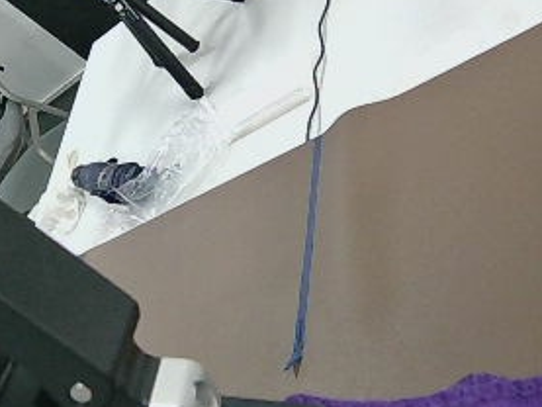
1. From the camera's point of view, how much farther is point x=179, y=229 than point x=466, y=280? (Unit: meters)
0.327
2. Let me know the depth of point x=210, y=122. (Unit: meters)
1.280
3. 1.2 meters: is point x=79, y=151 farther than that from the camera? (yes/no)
yes
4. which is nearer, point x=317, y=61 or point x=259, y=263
point x=259, y=263
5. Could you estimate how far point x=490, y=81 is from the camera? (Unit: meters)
0.759
